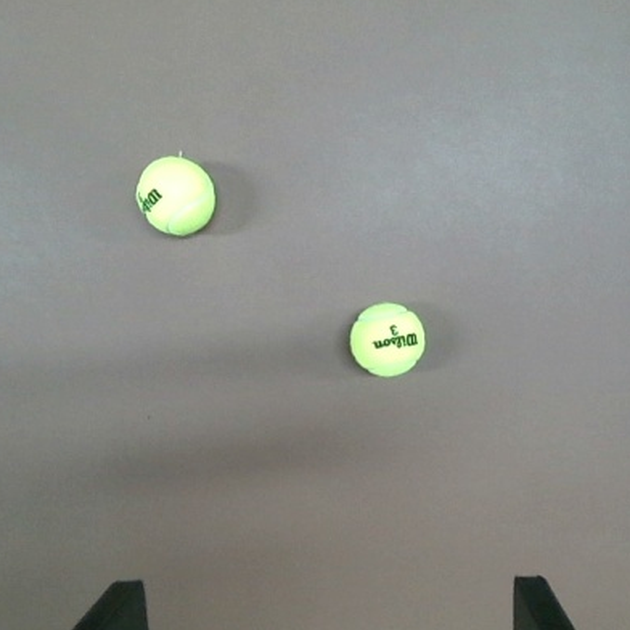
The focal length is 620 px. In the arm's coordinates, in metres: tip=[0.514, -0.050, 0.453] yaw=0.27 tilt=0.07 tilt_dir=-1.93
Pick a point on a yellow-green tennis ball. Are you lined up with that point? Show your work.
Yellow-green tennis ball: at (388, 335)
Going straight down, the gripper lands at: (374, 352)
Offset right in the image ≈ 0.013 m
Offset up in the image ≈ 0.016 m
Image right, in the arm's axes = (cos(yaw), sin(yaw)) = (cos(0.27), sin(0.27)) = (0.964, 0.267)
Image up, in the arm's axes = (-sin(yaw), cos(yaw)) = (-0.267, 0.964)
Move = offset right × image right + offset up × image up = 0.013 × (0.964, 0.267) + 0.016 × (-0.267, 0.964) = (0.008, 0.019) m
New position = tip + move = (0.514, -0.050) + (0.008, 0.019) = (0.522, -0.031) m
Distance to move = √(0.008² + 0.019²) = 0.021 m
Lined up (within 0.02 m)? 0.021 ≥ 0.02, so no
